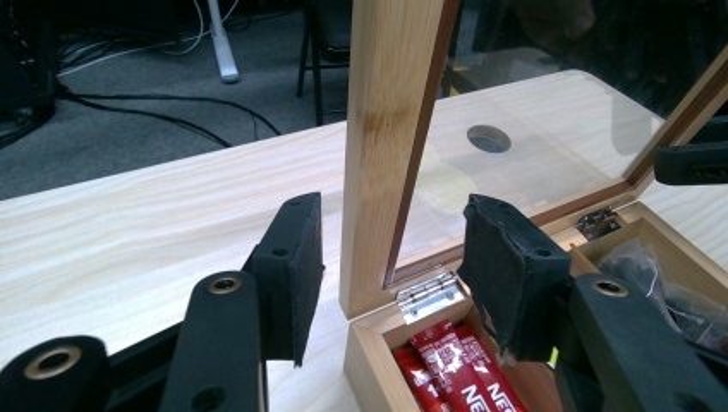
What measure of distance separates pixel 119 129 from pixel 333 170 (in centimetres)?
126.9

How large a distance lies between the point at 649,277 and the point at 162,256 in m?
0.335

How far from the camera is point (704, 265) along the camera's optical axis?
0.233 m

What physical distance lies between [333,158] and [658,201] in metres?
0.333

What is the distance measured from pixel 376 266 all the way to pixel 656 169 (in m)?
0.184

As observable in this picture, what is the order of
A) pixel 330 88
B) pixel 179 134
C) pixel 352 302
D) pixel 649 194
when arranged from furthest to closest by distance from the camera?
pixel 330 88 → pixel 179 134 → pixel 649 194 → pixel 352 302

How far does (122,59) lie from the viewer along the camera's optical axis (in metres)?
1.592

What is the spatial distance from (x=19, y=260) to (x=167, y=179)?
0.389 ft

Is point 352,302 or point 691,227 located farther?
point 691,227

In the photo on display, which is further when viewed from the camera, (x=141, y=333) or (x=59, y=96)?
(x=59, y=96)

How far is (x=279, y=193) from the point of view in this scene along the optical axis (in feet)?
1.113

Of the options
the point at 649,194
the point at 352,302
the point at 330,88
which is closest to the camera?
the point at 352,302

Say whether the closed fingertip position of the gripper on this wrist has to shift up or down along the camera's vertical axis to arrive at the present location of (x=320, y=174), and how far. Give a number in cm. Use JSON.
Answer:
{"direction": "up", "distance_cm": 3.8}

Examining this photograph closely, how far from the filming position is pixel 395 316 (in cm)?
19.2

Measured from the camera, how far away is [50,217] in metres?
0.301

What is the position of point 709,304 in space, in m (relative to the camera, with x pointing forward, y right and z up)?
(0.224, 0.209, -0.060)

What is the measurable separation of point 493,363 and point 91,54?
6.531 feet

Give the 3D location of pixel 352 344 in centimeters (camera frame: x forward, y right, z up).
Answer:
(19.7, -0.6, -7.3)

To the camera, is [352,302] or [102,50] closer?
[352,302]

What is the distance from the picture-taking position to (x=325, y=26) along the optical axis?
1041mm

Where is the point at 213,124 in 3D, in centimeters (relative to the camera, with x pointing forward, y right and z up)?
(136.2, -55.0, 29.9)

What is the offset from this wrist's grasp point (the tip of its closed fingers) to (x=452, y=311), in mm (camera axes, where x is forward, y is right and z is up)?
(97, 41, -52)

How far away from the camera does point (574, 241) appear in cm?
23.6

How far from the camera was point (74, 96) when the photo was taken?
137.8 centimetres

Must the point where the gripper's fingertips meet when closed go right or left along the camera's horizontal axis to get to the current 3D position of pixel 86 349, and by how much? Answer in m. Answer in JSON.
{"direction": "left", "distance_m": 0.052}

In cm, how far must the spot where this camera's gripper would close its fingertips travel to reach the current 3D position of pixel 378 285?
7.3

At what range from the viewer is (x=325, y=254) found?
30.0 cm
